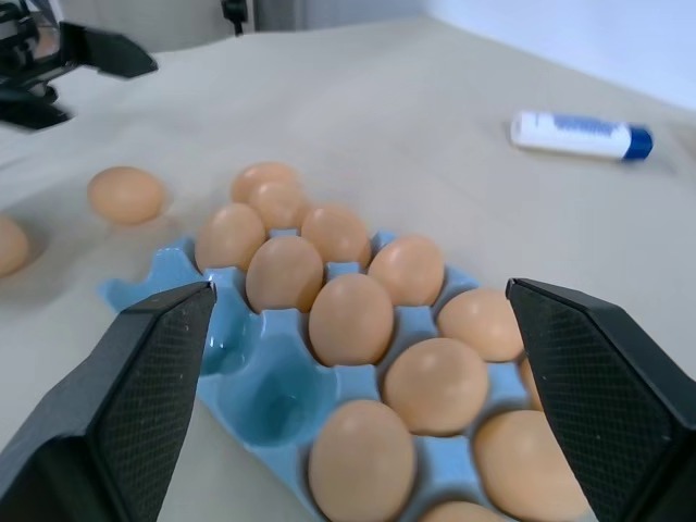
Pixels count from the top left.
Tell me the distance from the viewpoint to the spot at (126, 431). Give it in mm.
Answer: That's 61 mm.
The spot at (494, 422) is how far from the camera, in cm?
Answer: Estimated at 17.3 cm.
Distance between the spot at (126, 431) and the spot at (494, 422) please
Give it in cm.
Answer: 15.1 cm
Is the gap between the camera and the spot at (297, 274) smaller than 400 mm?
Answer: Yes
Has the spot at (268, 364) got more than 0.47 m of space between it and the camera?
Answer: No
